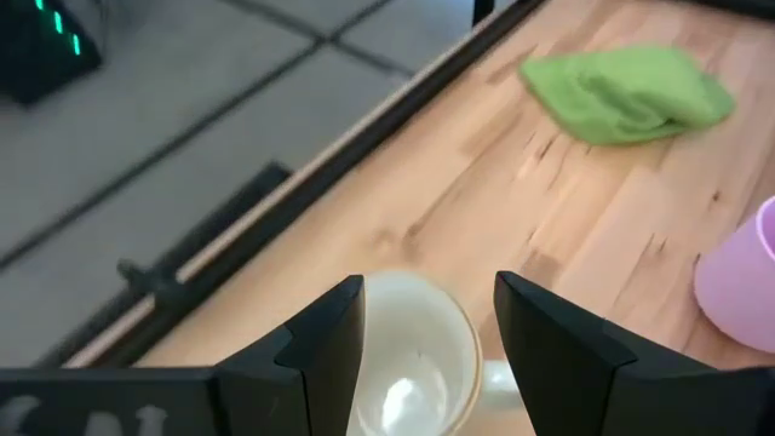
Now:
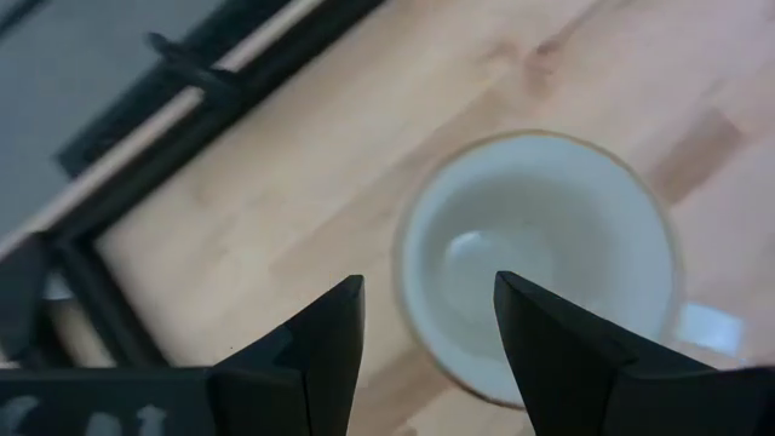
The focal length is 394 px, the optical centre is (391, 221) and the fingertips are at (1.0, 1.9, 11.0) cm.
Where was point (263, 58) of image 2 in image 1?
[203, 272]
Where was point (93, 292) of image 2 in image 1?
out of view
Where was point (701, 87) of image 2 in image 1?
[523, 236]
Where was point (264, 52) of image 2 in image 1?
[207, 265]
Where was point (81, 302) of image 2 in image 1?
out of view
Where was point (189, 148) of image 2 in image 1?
[141, 346]
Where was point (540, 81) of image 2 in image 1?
[413, 252]
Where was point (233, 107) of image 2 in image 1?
[179, 309]
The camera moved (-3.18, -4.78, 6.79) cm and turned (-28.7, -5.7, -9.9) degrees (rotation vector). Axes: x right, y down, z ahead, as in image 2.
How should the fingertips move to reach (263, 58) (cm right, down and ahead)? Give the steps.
Same point in image 1: (203, 272)
Lens distortion: small, but the point shifts too little to triangulate reliably
Depth by eye ≈ 26.6 cm
Right of the camera = (x - centre x) × depth / focal length = (263 - 391) × 26.6 / 394 = -8.6 cm
Down from the camera = (y - centre y) × depth / focal length = (58 - 221) × 26.6 / 394 = -11.0 cm
From the fingertips = (right, down, depth) - fingertips = (-8.6, -11.0, 26.6) - (1.0, 1.9, 11.0) = (-9.6, -12.9, 15.6) cm
Between the fingers? no
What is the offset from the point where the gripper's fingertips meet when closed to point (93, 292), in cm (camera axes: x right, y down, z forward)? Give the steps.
Same point in image 1: out of view, so can't triangulate
Depth by eye ≈ 26.3 cm
Right of the camera ≈ -20.2 cm
Down from the camera ≈ 4.8 cm
From the fingertips = (right, down, depth) - fingertips = (-20.2, 4.8, 26.3) - (1.0, 1.9, 11.0) = (-21.2, 2.9, 15.3) cm
Between the fingers? no
